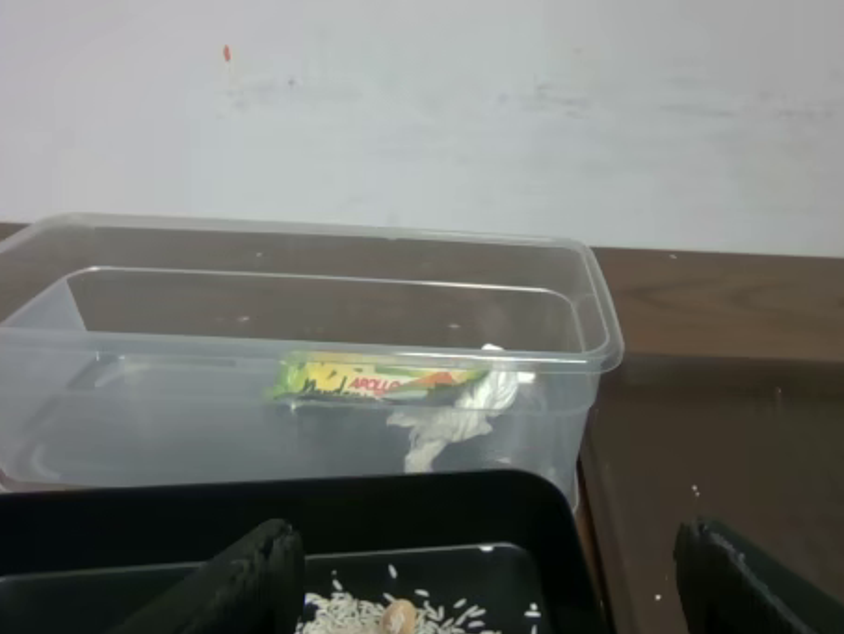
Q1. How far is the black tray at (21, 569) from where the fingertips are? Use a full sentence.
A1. The distance separating the black tray at (21, 569) from the fingertips is 26.8 centimeters.

